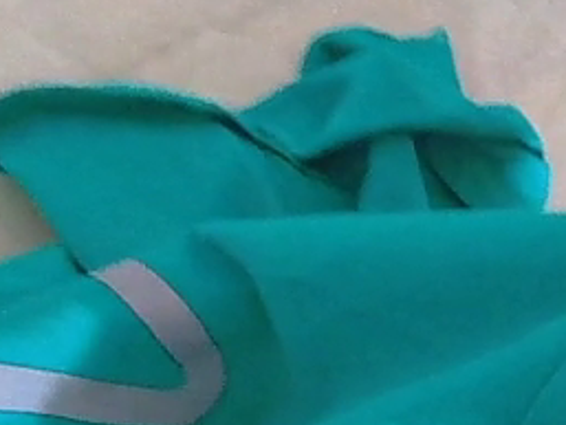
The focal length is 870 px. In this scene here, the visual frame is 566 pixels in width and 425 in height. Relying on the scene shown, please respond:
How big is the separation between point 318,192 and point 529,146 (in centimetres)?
8.1

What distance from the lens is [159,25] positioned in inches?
15.14

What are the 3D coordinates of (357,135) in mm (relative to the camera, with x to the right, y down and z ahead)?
(27, -27, 310)

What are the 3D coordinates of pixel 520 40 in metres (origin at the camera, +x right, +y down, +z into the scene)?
(0.133, -0.097, 0.476)

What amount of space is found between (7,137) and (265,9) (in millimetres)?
151

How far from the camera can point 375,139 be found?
1.011ft

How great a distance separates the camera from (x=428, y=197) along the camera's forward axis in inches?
12.36

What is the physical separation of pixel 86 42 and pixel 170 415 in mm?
176

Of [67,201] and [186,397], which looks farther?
[67,201]

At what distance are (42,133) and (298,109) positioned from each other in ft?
0.327

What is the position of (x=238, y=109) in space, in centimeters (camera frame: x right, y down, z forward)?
(-1.7, -4.2, 36.6)

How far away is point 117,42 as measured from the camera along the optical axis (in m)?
0.372

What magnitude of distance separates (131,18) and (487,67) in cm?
18.4

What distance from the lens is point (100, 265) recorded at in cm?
28.2

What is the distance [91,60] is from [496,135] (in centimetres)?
16.3

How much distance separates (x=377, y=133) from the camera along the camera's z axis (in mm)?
308

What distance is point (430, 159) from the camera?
1.042ft

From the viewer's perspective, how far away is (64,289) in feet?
0.816

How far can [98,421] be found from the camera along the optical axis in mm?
240
